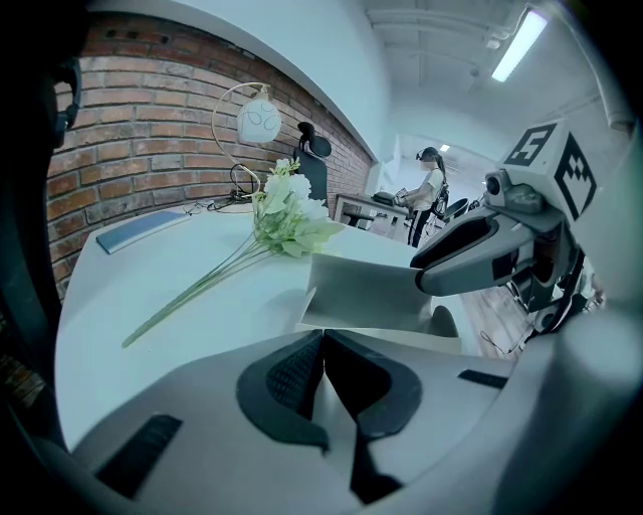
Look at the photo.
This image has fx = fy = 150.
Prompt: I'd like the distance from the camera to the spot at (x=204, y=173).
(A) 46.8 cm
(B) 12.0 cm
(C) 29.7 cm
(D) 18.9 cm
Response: (A) 46.8 cm

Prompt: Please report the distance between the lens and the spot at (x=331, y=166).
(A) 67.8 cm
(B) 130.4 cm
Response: (B) 130.4 cm

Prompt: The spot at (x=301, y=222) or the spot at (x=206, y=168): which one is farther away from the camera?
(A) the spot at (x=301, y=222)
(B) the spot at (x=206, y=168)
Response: (B) the spot at (x=206, y=168)

